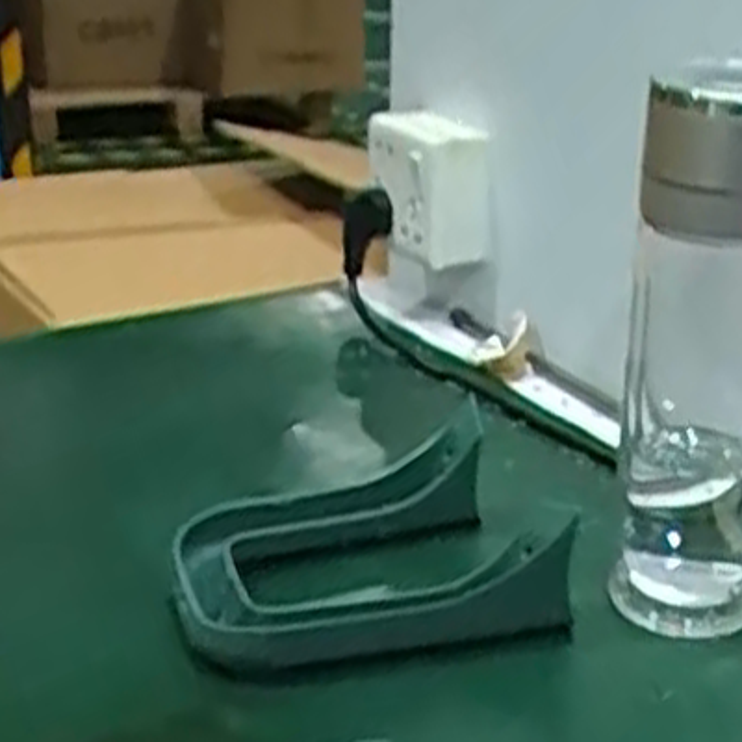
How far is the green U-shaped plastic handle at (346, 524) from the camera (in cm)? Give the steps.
Opposite edges: (173, 582), (577, 516)
Actual size ≈ 18.0 cm
Apparent size = sqrt((577 - 173)^2 + (582 - 516)^2) = 409 px
Focal length ≈ 1370 px
Distance from the camera = focal length * actual size / apparent size = 1370 * 18.0 / 409 = 60.3 cm
